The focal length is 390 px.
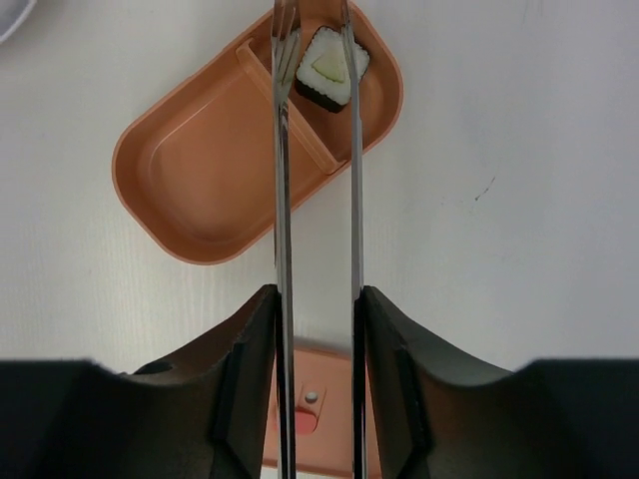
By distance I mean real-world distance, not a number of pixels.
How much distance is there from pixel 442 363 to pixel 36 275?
0.306 m

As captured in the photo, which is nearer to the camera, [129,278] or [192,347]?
[192,347]

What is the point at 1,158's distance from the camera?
0.865 feet

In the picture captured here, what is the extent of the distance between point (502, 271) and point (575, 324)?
0.282 ft

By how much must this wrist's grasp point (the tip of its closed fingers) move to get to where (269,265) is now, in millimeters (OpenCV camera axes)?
(-39, -3, 147)

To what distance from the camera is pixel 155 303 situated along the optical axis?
0.954ft

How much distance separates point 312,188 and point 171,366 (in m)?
0.202

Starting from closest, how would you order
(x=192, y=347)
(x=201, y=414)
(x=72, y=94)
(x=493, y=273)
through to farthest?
(x=201, y=414)
(x=192, y=347)
(x=72, y=94)
(x=493, y=273)

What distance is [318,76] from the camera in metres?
0.253

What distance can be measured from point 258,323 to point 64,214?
240mm

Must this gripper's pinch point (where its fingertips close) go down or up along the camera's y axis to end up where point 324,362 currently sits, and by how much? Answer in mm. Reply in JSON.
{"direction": "down", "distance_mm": 75}

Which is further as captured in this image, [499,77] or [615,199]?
[615,199]

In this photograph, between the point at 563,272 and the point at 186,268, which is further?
the point at 563,272

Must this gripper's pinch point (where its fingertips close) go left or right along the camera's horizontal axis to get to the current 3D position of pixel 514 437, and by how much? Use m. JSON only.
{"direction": "right", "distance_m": 0.021}

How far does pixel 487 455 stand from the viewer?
0.045m

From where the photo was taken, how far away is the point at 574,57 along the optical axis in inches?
11.70

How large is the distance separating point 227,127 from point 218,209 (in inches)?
2.29

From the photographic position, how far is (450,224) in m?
0.307

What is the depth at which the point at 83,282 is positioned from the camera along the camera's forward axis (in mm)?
283

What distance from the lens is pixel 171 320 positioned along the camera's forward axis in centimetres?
29.4

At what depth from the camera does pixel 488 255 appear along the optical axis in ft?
1.032

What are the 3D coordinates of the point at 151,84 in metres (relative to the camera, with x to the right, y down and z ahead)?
(-0.119, -0.110, 0.267)

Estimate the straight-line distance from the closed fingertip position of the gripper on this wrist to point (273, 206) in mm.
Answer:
150

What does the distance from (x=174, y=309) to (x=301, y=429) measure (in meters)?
0.140

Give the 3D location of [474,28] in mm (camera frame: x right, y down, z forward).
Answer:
(112, -159, 285)

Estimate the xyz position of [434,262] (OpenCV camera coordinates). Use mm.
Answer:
(88, 15, 310)

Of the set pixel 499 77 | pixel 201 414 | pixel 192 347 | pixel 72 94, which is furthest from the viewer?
pixel 499 77
